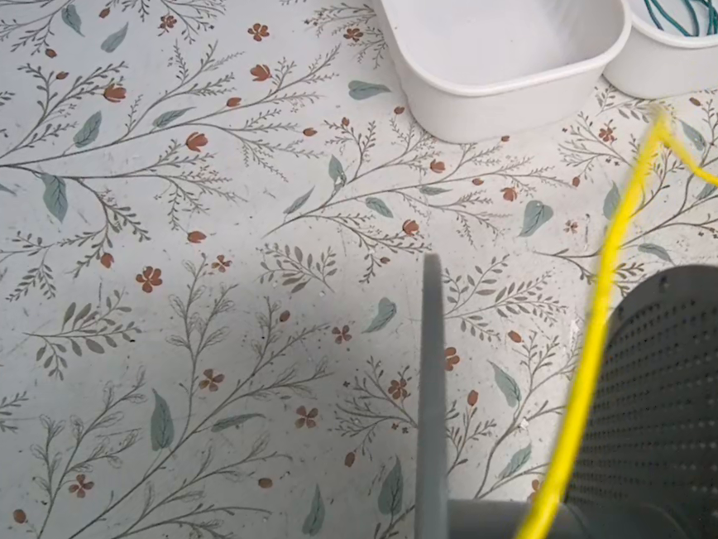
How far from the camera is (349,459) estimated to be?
0.321 metres

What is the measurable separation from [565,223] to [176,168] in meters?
0.277

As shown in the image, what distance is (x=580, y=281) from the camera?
1.212ft

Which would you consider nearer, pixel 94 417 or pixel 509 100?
pixel 94 417

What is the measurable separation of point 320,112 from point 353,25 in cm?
8.7

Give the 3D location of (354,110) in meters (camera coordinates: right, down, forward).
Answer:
(0.000, -0.108, 0.443)

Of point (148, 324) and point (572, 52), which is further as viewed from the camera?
point (572, 52)

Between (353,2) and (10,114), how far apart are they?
0.268m

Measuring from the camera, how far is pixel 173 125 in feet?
1.443

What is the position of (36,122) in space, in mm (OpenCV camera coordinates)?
(-224, -93, 444)

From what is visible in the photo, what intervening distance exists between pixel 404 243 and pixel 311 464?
0.499 ft

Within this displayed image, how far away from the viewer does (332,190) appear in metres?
0.410

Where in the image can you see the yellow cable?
(584, 385)

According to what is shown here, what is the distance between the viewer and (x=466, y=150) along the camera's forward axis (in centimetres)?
42.4

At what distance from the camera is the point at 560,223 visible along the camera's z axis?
391 mm

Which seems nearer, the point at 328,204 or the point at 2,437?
the point at 2,437

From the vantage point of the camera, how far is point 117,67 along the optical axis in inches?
18.38

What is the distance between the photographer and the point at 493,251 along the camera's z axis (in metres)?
0.383
